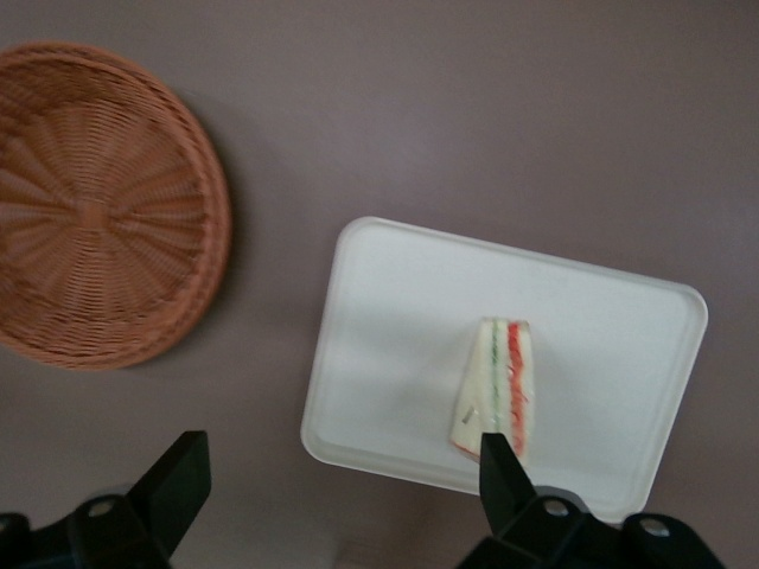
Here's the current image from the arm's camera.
Operator: quick check: the sandwich at 498,389 left or right of the tool tip
Robot: right
Operator: Figure out the distance from the fingertips to the tray at 380,356. [cm] Digits only.
Robot: 31.8
Operator: In the camera on the hand, the basket at 95,202 is how much up or down from the gripper center line? [cm] Digits only. Positive means down.
Robot: -9.0
Operator: The gripper needs to line up with the basket at 95,202; what side-to-side move does that take? [cm] Digits only. Positive means right.
Robot: -27.0
Operator: Give me the range from the camera to the basket at 95,202. [cm] Digits only.
Robot: 45.1
Operator: How far away along the pointing direction is the sandwich at 498,389 from the gripper fingertips? [cm] Digits only.
Robot: 29.4
